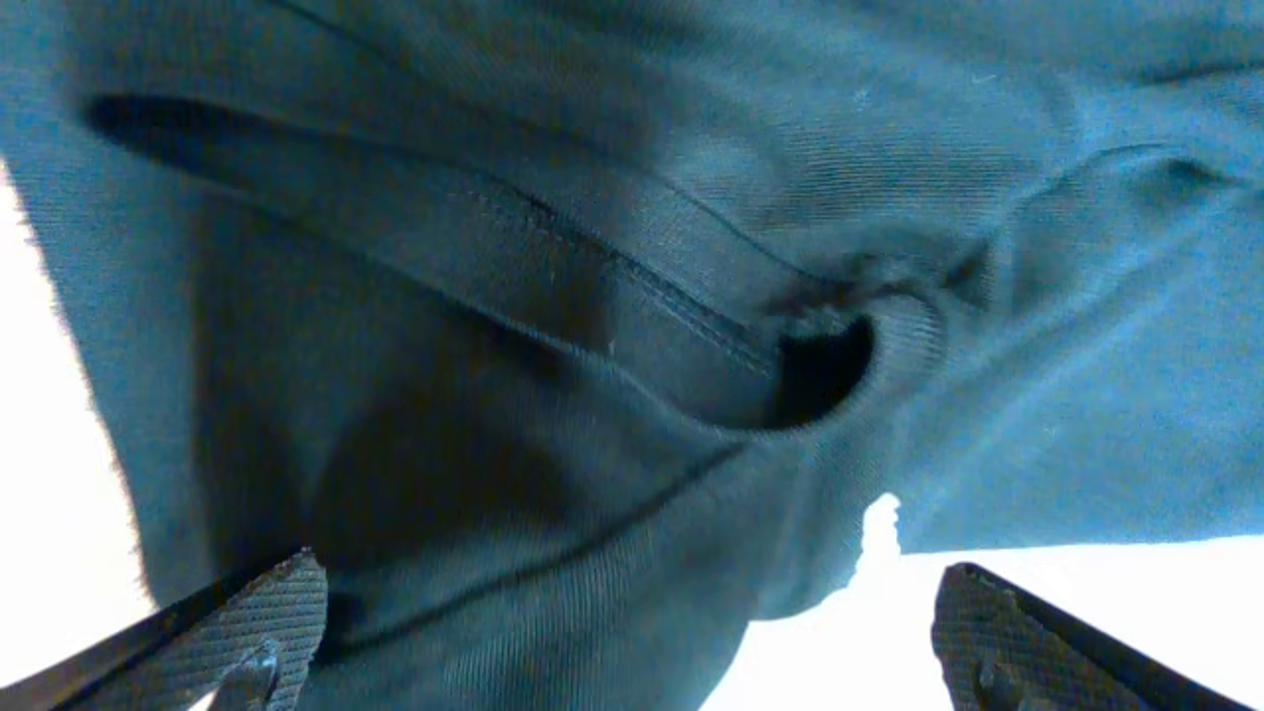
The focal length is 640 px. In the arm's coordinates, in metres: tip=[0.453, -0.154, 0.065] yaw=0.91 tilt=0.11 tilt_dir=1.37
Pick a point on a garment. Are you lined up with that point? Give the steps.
Garment: at (563, 285)
Where the gripper would land: (604, 394)
Offset right in the image: about -0.009 m
Offset up in the image: about 0.027 m
Image right, in the arm's axes = (cos(yaw), sin(yaw)) = (cos(0.91), sin(0.91)) = (0.614, 0.790)
Image up, in the arm's axes = (-sin(yaw), cos(yaw)) = (-0.790, 0.614)
Move = offset right * image right + offset up * image up = -0.009 * (0.614, 0.790) + 0.027 * (-0.790, 0.614) = (-0.027, 0.009) m
Goal = tip + move = (0.453, -0.154) + (-0.027, 0.009) = (0.426, -0.145) m
Length of the move = sqrt((-0.027)^2 + 0.009^2) = 0.028 m
Lined up (within 0.02 m)? 0.028 >= 0.02, so no
